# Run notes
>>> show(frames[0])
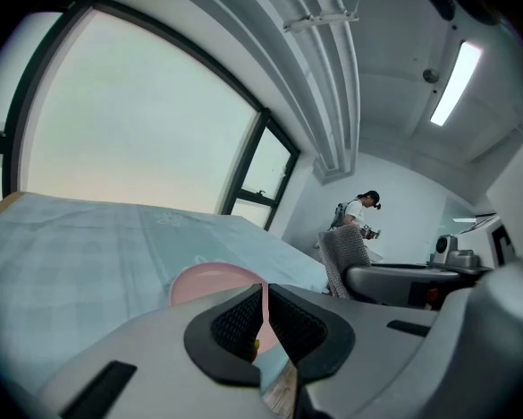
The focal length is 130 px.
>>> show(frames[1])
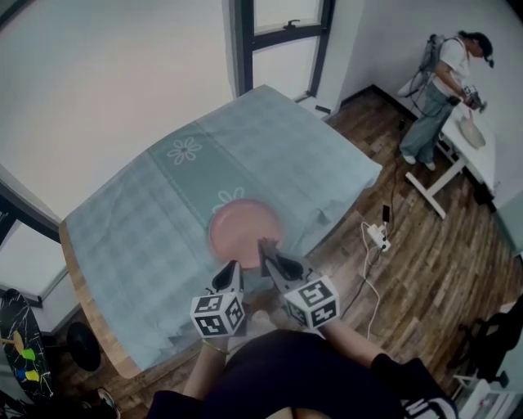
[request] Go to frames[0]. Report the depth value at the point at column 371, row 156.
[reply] I'd estimate 213 cm.
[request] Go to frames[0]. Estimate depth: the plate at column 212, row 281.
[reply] It's about 30 cm away.
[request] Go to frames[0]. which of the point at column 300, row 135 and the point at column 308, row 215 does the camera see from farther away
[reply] The point at column 308, row 215 sits farther back.
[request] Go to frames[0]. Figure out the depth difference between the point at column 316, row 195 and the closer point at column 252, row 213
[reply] By about 79 cm.
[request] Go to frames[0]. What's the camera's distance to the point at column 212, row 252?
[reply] 44 cm or so.
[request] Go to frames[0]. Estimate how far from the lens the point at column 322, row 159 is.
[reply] Looks like 216 cm.
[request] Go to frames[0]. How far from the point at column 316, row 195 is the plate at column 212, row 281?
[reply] My estimate is 265 cm.
